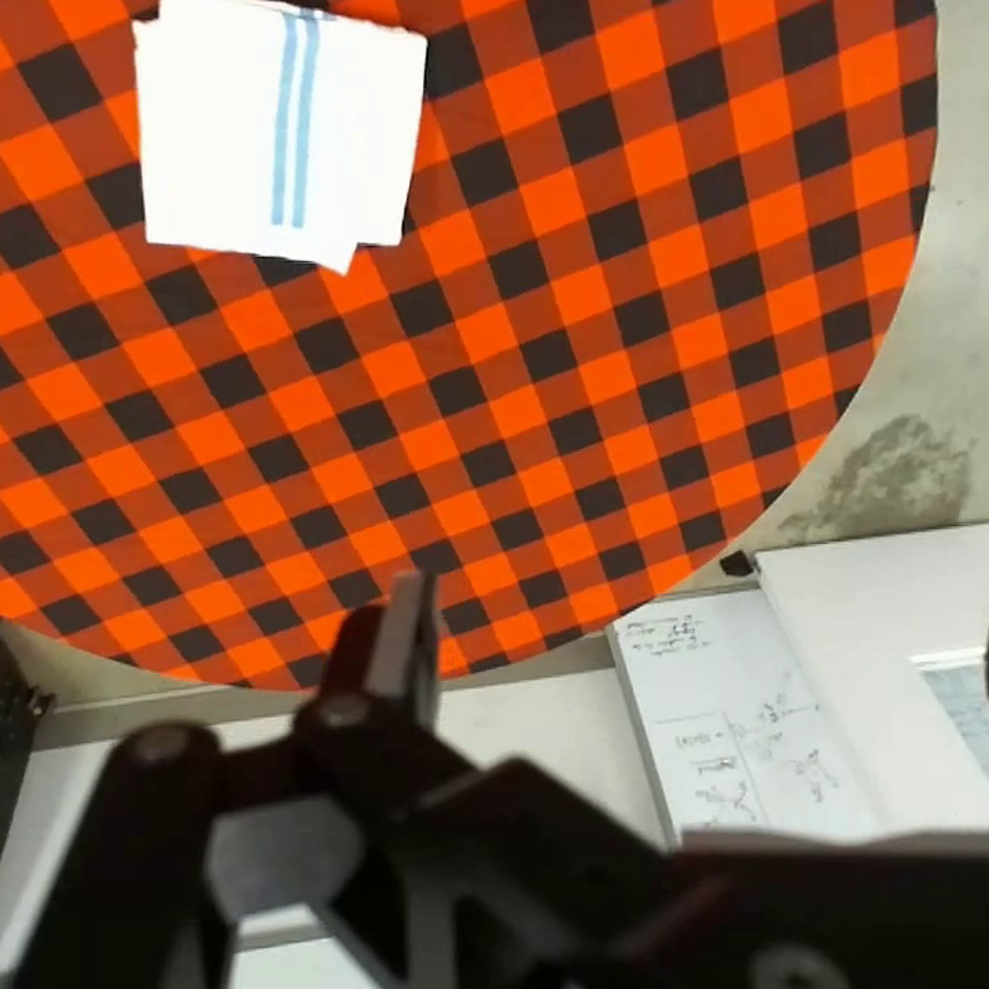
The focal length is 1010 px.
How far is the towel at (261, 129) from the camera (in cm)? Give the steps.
Physical span ≈ 18.0 cm
Edges: (141, 111), (414, 153)
Apparent span = sqrt((414 - 141)^2 + (153 - 111)^2) = 276 px
Depth = focal length * physical span / apparent span = 1010 * 18.0 / 276 = 65.9 cm
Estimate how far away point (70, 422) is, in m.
0.795
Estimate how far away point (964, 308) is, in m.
1.663
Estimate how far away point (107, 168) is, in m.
0.689
